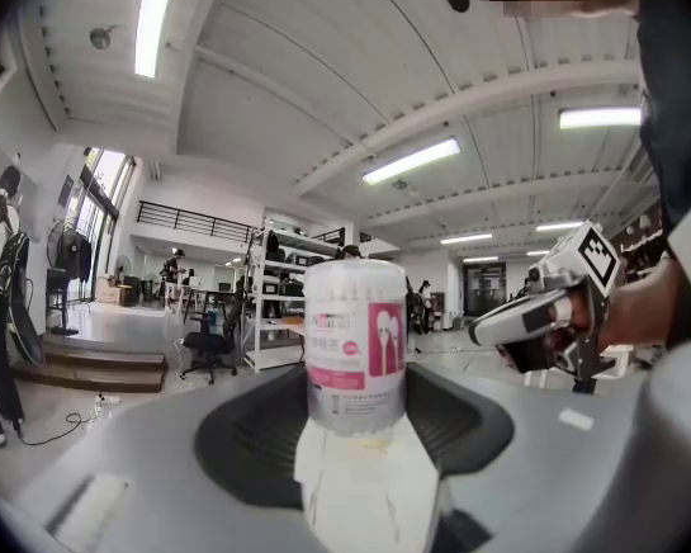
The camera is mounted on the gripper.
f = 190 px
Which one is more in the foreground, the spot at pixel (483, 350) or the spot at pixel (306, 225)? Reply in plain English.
The nearer one is the spot at pixel (483, 350).

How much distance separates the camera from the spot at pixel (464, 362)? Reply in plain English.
That's 2.79 m.

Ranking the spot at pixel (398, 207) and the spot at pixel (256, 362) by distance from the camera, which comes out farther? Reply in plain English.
It's the spot at pixel (398, 207).

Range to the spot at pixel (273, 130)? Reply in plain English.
It's about 1.79 m away.

